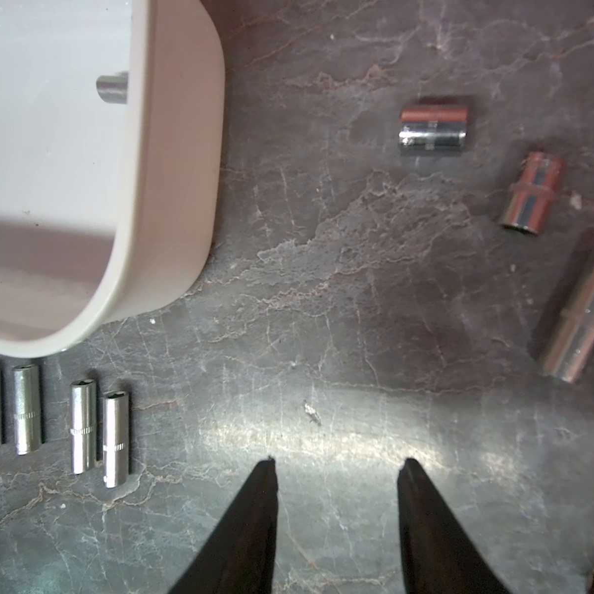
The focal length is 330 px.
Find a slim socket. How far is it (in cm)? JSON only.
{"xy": [82, 388], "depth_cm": 18.3}
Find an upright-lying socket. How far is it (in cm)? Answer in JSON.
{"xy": [584, 316], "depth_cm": 12.1}
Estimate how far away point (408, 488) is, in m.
0.08
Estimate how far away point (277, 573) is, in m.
0.17
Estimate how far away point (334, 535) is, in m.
0.16
